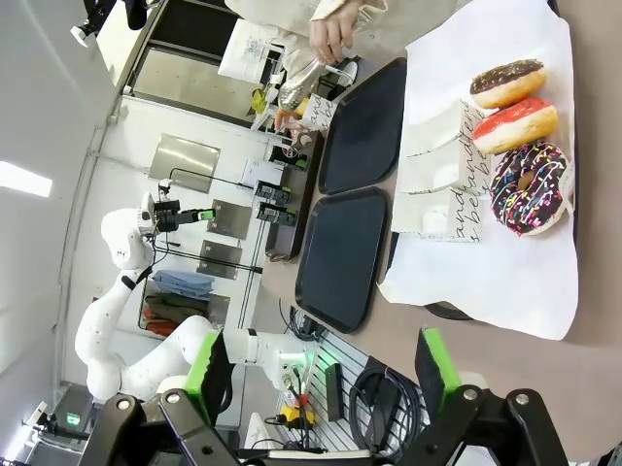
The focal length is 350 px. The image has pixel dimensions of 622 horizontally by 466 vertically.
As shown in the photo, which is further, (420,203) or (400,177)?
(400,177)

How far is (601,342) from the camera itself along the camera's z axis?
216 mm

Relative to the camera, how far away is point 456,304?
0.35 metres

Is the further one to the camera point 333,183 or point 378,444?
point 333,183

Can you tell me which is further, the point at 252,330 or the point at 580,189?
the point at 252,330

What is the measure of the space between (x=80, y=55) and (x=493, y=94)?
3.53 meters

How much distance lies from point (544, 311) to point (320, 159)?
2.550 feet

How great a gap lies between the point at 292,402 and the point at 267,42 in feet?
10.16

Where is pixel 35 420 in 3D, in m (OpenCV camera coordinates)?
(-1.012, 0.663, 0.871)

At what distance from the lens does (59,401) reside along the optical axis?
10.561 feet

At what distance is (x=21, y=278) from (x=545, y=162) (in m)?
3.62

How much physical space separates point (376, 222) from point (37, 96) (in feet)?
9.71

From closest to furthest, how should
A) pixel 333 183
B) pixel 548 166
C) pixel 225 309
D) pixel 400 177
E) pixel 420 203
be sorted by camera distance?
pixel 548 166 < pixel 420 203 < pixel 400 177 < pixel 333 183 < pixel 225 309

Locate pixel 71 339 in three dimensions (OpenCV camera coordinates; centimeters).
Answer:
(-300.4, 124.4, 355.9)

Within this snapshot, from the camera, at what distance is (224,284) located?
4258mm

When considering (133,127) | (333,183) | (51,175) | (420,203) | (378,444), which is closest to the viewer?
(420,203)

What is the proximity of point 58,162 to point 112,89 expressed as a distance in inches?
46.68

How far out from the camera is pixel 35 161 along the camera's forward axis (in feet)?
7.63

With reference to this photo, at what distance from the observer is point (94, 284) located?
365.7 centimetres

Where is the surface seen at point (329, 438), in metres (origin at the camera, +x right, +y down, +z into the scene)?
(0.049, 0.535, 0.844)

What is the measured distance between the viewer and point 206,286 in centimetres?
407.6

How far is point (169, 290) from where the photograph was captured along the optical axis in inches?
154.37

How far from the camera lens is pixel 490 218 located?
36.4 centimetres
